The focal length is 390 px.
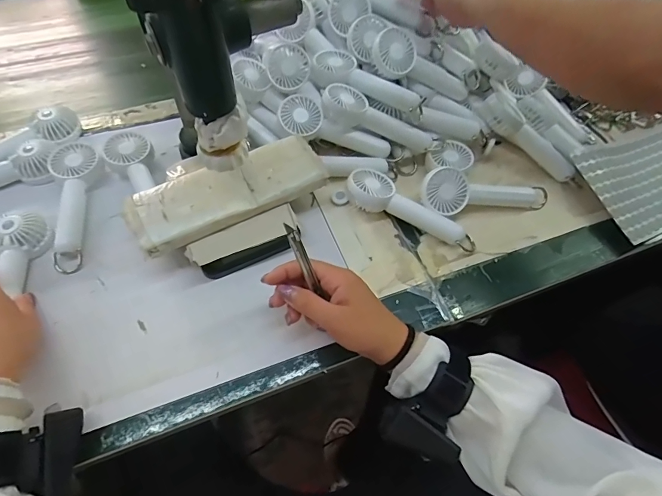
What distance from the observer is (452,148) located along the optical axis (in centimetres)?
50.7

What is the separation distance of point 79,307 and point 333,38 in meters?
0.476

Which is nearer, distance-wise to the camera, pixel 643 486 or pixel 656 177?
pixel 643 486

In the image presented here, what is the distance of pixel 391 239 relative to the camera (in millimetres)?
466

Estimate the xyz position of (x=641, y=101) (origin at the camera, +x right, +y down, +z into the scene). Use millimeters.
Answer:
(273, -130, 350)

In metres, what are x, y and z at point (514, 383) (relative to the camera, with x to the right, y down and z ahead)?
(0.155, 0.115, 0.334)

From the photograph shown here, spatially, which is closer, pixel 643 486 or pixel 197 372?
pixel 643 486

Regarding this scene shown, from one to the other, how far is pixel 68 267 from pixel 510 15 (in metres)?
0.546

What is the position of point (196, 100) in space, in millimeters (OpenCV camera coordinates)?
(-109, -119, 313)

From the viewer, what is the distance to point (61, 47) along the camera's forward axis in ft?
2.134

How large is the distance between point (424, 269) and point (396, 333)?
117 mm

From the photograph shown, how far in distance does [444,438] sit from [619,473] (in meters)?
0.129

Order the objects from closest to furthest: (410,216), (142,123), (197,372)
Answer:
1. (197,372)
2. (410,216)
3. (142,123)

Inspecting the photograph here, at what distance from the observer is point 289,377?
0.378 m

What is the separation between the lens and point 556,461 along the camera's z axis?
0.326 meters

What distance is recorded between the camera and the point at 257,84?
519 mm

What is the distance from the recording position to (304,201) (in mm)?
489

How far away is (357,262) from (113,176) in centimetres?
32.5

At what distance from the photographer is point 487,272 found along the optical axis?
0.451 metres

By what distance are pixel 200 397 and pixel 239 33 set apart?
0.319m

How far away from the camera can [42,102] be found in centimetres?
56.3

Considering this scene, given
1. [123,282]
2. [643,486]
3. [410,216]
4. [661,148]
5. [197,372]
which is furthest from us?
[661,148]

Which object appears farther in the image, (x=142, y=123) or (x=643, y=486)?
(x=142, y=123)
